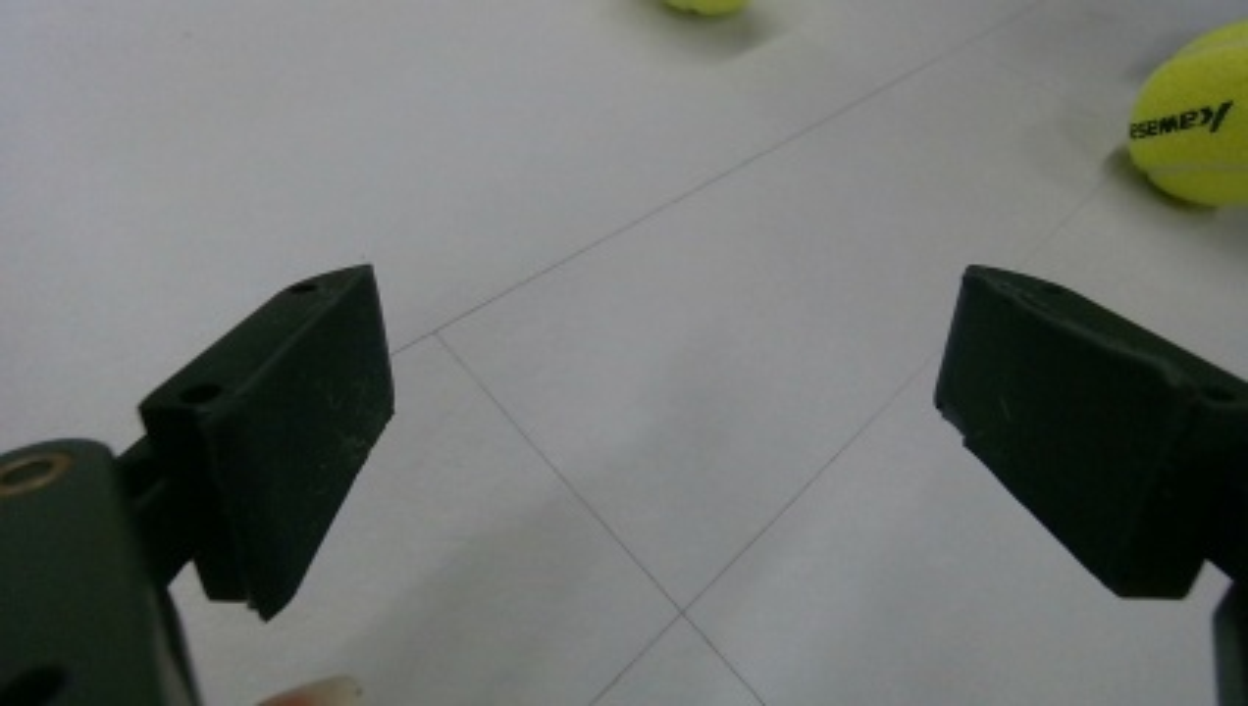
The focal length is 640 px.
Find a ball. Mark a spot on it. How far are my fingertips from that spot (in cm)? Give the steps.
Where the fingertips would meet: pixel (652, 325), depth: about 10.8 cm
Ball: pixel (1190, 119), depth: about 22.9 cm
Ahead = object depth - fingertip depth = 22.9 - 10.8 = 12.1 cm
Right of the fingertips: about 20.0 cm
Down from the fingertips: about -8.0 cm
Distance = sqrt(ahead^2 + right^2 + down^2) = sqrt(12.1^2 + 20.0^2 + (-8.0)^2) = 24.7 cm
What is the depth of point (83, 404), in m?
0.142
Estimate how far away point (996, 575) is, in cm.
15.3
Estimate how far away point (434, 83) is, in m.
0.231
